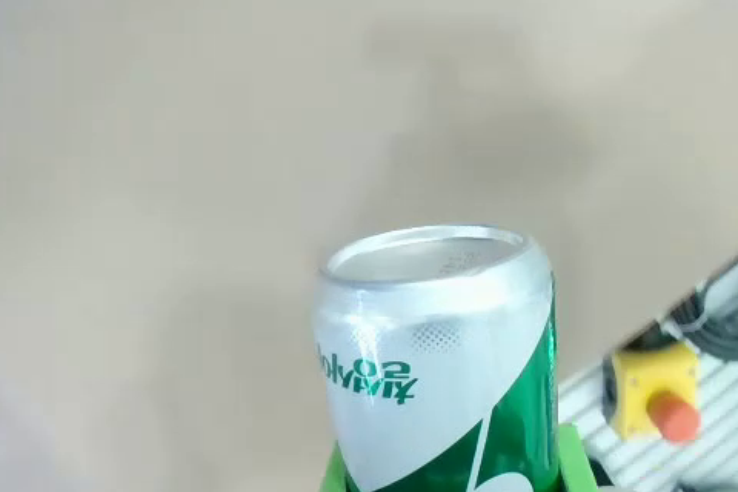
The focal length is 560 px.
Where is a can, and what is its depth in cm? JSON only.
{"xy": [435, 315], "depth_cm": 10.0}
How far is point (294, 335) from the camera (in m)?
0.323
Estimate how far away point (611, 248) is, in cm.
32.3
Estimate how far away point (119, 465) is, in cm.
34.2
